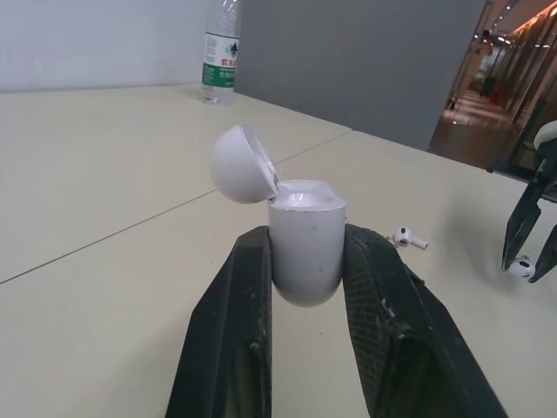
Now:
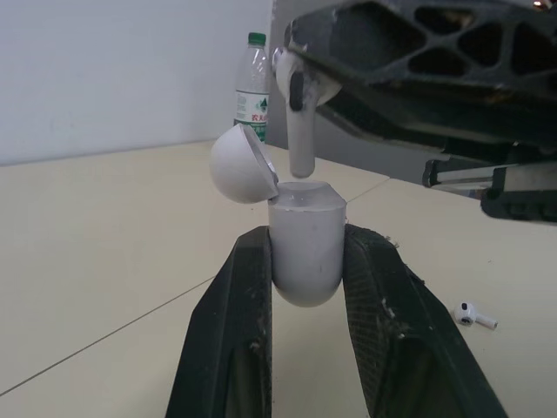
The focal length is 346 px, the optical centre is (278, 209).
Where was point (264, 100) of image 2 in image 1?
[234, 44]
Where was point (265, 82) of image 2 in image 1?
[235, 25]
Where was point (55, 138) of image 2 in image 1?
[12, 69]
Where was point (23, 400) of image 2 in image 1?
[28, 287]
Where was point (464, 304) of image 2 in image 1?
[403, 229]
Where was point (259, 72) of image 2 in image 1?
[230, 15]
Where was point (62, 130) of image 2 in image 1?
[20, 61]
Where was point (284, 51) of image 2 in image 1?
out of view
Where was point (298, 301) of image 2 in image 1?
on the gripper
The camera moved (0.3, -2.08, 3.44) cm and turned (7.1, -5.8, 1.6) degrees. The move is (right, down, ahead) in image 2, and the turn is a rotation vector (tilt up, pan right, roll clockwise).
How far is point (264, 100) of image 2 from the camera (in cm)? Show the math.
Same point in image 1: (234, 44)
Lens distortion: small
Corrected for the turn = (234, 44) rotated by (-7.1, 5.8, -1.6) degrees = (267, 96)
Disparity in y = 96 - 100 = -4 px, too small to triangulate
Depth ≈ 63.8 cm
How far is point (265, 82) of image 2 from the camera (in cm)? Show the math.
Same point in image 1: (235, 25)
Lens distortion: small
Corrected for the turn = (235, 25) rotated by (-7.1, 5.8, -1.6) degrees = (267, 79)
Disparity in y = 79 - 82 = -3 px, too small to triangulate
Depth ≈ 63.4 cm
